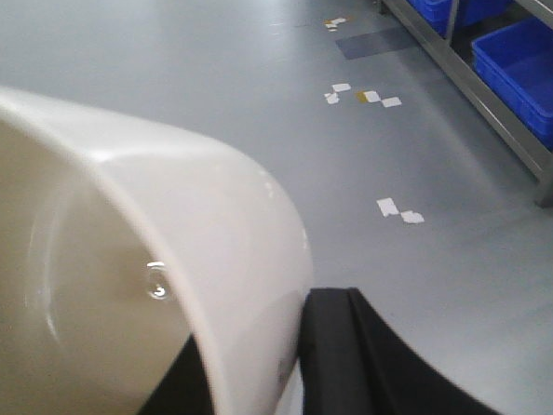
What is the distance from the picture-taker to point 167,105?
182.2 cm

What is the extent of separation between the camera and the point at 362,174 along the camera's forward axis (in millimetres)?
1491

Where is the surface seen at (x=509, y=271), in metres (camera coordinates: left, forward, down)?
(-0.614, 1.222, 0.168)

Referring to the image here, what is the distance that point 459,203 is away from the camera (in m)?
1.377

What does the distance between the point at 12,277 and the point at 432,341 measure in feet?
3.628

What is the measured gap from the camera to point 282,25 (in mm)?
2110

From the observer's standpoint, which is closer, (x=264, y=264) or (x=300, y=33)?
(x=264, y=264)

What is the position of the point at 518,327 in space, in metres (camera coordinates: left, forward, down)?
(-0.584, 1.125, 0.291)

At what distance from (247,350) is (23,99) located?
0.236 feet

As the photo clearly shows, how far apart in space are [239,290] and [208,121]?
1694mm

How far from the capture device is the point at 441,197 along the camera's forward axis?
1.398 m

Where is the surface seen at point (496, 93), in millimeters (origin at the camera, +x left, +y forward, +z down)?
(-701, 1465, -364)

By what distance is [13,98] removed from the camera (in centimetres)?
9.8

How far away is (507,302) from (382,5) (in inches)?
58.60

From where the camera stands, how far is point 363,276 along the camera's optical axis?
49.45 inches

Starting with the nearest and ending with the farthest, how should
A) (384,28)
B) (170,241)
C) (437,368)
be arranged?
(170,241), (437,368), (384,28)

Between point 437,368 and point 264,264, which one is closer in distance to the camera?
point 264,264

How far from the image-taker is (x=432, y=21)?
65.71 inches

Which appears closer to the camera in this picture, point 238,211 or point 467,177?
point 238,211

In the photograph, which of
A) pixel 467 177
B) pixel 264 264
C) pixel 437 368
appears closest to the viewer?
pixel 264 264

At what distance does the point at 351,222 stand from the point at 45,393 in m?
1.240

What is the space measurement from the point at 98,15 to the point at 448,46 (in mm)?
1702

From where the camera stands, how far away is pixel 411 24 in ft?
5.980
